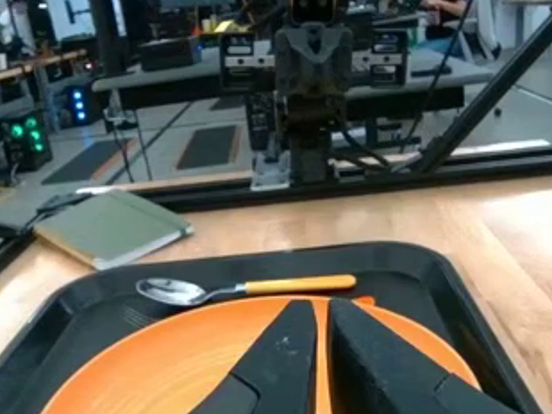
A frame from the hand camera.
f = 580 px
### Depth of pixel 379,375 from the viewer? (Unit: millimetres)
74

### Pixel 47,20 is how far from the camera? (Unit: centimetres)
520.7

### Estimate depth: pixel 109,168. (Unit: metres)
4.569

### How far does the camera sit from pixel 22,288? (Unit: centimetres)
58.9

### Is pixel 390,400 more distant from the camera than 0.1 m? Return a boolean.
false

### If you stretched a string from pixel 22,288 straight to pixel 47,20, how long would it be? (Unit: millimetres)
5252

